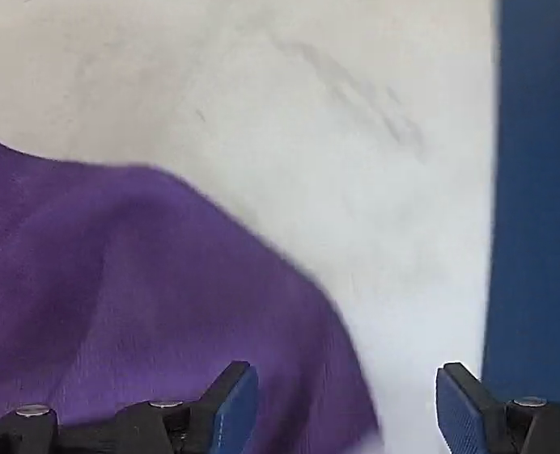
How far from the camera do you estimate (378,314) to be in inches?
8.44

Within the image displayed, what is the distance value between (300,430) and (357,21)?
0.23m

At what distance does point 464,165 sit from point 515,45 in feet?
0.30

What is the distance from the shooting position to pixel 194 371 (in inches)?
8.12

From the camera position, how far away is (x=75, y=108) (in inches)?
12.62

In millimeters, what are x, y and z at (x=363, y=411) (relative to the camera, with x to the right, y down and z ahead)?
(27, 61, 191)

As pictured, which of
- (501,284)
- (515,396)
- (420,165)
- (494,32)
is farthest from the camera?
(494,32)

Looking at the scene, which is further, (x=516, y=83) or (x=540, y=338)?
(x=516, y=83)

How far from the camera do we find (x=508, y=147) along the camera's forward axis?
248mm

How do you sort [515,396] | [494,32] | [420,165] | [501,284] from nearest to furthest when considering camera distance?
[515,396]
[501,284]
[420,165]
[494,32]

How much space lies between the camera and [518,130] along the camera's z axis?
0.833 ft

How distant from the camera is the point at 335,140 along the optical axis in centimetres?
26.9

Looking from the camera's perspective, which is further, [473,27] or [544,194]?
[473,27]

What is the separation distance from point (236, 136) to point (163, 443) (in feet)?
0.70

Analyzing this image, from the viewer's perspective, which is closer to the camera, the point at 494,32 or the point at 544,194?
the point at 544,194

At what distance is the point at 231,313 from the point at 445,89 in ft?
0.49

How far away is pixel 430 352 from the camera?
0.662 ft

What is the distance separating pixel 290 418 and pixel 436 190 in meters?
0.11

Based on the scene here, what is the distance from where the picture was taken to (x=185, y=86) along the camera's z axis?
0.31m

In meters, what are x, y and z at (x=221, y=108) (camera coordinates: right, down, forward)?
(-0.030, -0.059, 0.296)

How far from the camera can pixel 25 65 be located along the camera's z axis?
1.185 ft

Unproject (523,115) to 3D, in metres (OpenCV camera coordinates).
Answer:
(0.111, -0.052, 0.258)

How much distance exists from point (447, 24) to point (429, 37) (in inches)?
0.63
